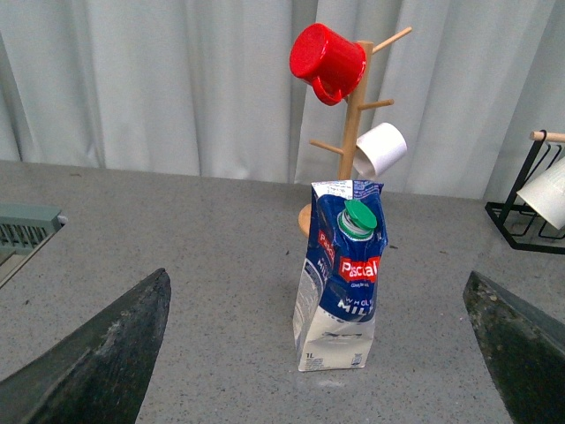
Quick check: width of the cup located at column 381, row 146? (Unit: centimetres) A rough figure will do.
6 cm.
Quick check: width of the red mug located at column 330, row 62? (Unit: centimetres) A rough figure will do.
9 cm.
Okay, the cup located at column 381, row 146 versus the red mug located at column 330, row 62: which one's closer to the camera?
The red mug.
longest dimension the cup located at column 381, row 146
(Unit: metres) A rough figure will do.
0.09 m.
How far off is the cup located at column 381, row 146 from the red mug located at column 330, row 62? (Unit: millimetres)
164 mm.
